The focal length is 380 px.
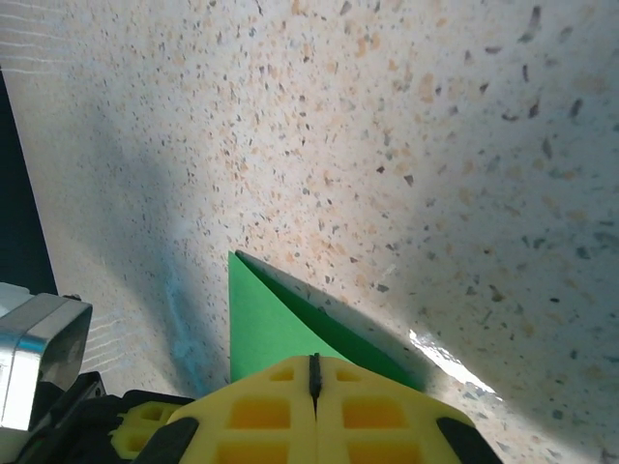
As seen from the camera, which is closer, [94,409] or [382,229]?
[382,229]

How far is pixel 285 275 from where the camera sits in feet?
0.445

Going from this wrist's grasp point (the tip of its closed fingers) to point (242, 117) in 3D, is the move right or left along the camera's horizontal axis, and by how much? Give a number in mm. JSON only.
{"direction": "left", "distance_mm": 26}

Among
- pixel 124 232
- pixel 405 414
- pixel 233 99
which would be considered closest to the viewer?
pixel 405 414

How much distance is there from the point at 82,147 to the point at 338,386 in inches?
12.24

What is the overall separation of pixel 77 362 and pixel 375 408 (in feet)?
0.561

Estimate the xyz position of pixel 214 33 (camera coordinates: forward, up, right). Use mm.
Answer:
(134, 72, -34)

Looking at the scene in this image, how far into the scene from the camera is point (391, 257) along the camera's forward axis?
0.099 m

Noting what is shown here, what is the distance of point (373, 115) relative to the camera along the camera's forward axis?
9.3 cm

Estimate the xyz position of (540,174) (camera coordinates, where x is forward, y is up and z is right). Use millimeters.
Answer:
(70, 11, 43)

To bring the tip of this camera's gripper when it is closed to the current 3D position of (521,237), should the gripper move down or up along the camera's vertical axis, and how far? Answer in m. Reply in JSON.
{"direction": "up", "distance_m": 0.034}

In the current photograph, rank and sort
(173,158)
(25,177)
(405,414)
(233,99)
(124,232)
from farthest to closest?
(25,177), (124,232), (173,158), (233,99), (405,414)

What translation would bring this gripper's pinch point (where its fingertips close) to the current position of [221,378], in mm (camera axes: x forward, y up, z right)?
(106, -41, -48)

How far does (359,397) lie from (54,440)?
169mm

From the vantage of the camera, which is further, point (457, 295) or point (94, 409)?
point (94, 409)

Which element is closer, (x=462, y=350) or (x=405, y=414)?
(x=405, y=414)

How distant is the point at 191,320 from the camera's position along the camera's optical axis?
0.697ft

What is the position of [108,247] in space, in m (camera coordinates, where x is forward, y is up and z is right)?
(0.309, -0.010, -0.166)

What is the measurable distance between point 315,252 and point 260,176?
0.035 m

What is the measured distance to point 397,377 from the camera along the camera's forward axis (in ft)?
0.348

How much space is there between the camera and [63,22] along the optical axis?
26.2cm

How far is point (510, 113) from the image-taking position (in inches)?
2.79

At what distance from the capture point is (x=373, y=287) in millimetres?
106

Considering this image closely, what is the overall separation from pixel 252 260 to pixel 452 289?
8.3 centimetres

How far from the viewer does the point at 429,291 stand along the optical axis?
0.305 ft

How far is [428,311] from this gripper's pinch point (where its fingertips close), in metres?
0.032

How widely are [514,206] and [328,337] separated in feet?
0.237
